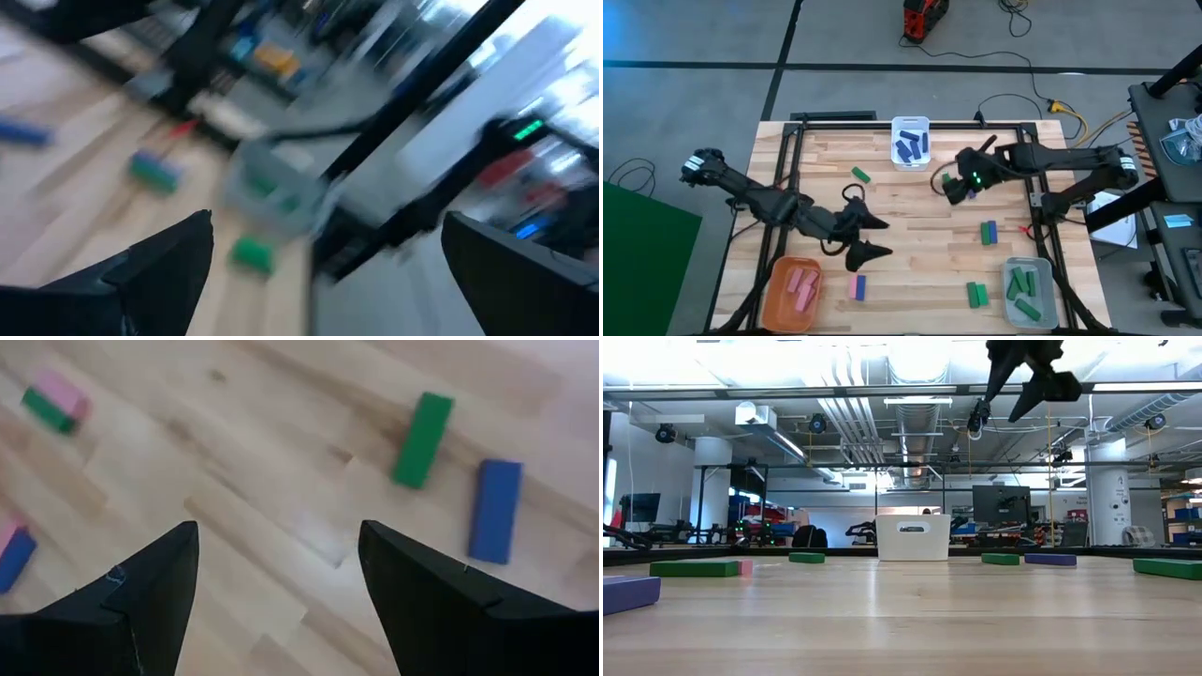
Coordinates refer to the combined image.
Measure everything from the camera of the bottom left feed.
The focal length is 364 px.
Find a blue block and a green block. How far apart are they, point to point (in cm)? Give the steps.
Blue block: at (496, 511), depth: about 25.9 cm
Green block: at (422, 439), depth: about 27.9 cm
Offset in the image plane: about 7.0 cm
Depth offset = 27.9 - 25.9 = 2.0 cm
Distance = sqrt(offset in the image plane^2 + depth offset^2) = sqrt(7.0^2 + 2.0^2) = 7.3 cm
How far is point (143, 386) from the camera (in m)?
0.39
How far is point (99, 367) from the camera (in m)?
0.41
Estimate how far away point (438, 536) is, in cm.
28.4
